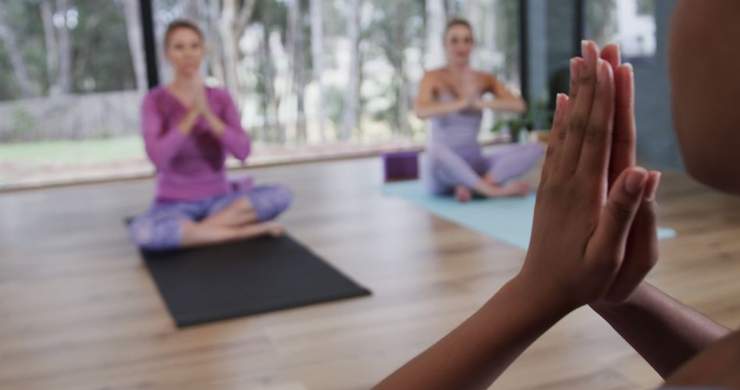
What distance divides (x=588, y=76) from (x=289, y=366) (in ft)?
4.38

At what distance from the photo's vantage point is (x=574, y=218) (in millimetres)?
654

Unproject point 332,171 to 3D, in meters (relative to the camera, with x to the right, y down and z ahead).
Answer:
(-0.22, -0.14, 4.58)

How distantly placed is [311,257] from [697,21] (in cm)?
228

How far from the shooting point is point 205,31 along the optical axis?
478 centimetres

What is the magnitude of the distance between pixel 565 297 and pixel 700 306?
151cm

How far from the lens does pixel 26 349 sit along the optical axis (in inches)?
78.5

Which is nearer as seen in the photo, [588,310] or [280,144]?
[588,310]

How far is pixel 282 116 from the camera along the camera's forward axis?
198 inches

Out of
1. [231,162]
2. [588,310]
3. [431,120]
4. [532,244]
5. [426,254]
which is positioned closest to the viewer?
[532,244]

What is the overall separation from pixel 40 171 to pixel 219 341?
310 cm

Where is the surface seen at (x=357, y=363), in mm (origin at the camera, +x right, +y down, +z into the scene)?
(-29, 378, 1805)

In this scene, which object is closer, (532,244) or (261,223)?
(532,244)

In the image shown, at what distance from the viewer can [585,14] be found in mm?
5125

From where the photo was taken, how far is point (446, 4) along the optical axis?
17.2 feet

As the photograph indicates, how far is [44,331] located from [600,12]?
3.91 meters

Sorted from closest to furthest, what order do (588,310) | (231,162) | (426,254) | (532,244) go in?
(532,244)
(588,310)
(426,254)
(231,162)

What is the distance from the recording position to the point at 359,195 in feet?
12.5

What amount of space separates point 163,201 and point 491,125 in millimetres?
3057

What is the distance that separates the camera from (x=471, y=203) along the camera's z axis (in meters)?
3.50

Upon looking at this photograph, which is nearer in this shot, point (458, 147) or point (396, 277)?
point (396, 277)

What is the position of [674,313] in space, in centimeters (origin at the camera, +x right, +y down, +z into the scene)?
(28, 11, 74)

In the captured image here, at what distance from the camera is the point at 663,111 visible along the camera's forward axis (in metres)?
4.36
